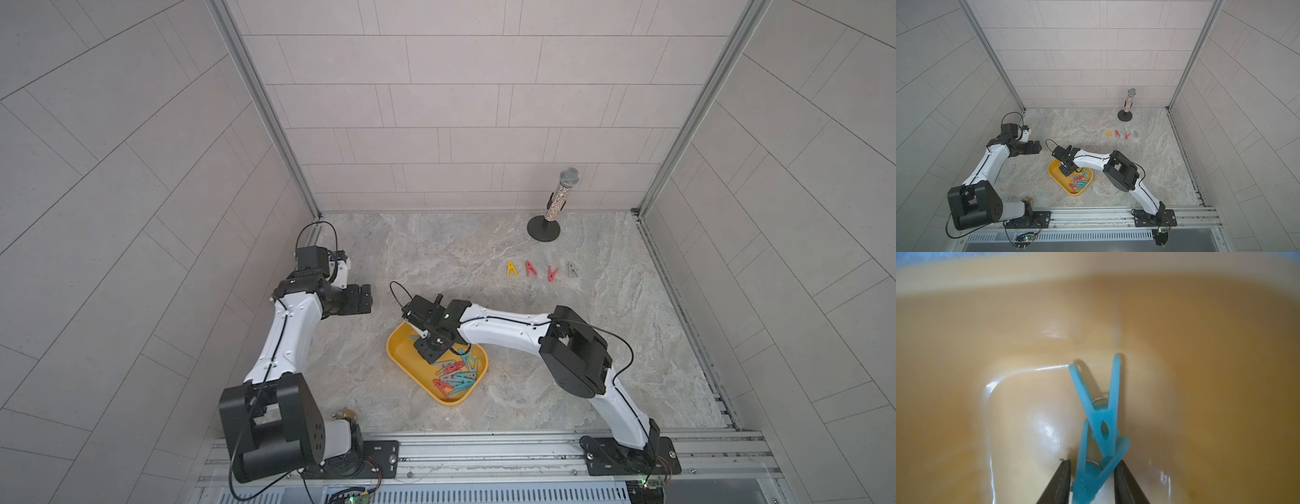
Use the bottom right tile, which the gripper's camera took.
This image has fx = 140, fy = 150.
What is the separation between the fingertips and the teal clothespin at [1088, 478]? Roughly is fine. 0.01 m
